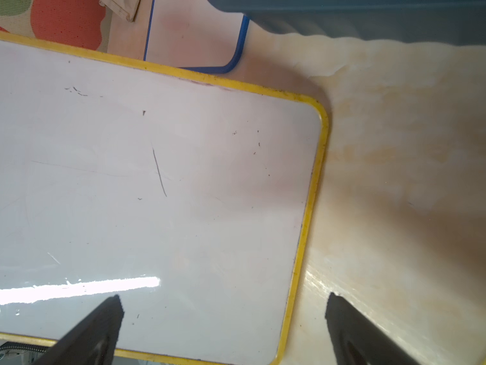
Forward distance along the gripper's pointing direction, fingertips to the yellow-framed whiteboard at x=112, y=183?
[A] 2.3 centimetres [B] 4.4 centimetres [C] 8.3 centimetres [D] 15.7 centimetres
C
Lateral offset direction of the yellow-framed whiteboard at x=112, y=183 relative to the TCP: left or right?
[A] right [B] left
B
